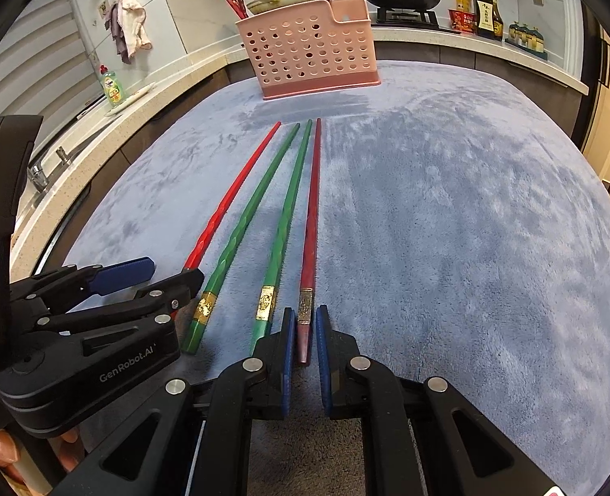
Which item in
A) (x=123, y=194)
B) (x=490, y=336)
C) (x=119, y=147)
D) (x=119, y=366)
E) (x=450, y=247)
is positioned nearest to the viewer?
(x=119, y=366)

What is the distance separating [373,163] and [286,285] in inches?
4.67

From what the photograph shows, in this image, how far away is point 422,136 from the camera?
7.70 inches

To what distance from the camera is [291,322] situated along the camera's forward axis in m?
0.109

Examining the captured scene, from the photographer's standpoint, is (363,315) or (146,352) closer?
(146,352)

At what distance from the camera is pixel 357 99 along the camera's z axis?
0.272m

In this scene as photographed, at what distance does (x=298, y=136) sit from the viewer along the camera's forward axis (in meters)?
0.238

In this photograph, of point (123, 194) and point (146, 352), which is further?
point (123, 194)

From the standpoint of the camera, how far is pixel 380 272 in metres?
0.130

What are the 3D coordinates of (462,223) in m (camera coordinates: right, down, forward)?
(0.098, -0.016, 0.133)

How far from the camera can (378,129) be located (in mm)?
215

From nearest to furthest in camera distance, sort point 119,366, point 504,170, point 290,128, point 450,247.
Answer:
point 119,366 → point 450,247 → point 504,170 → point 290,128

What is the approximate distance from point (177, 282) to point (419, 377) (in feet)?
0.447

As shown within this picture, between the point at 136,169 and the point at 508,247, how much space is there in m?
0.458

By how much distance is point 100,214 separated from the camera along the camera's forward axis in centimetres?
27.4

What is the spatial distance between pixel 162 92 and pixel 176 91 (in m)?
0.050

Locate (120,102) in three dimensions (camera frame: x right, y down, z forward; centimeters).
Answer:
(-73.2, -58.6, 66.4)

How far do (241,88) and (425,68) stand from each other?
373mm

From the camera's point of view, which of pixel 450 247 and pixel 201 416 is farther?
pixel 450 247

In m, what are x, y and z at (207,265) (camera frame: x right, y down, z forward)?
(-0.066, 0.012, 0.162)

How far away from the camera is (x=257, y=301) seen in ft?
0.448

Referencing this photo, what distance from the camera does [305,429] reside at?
0.091 m

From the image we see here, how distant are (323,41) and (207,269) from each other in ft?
1.063
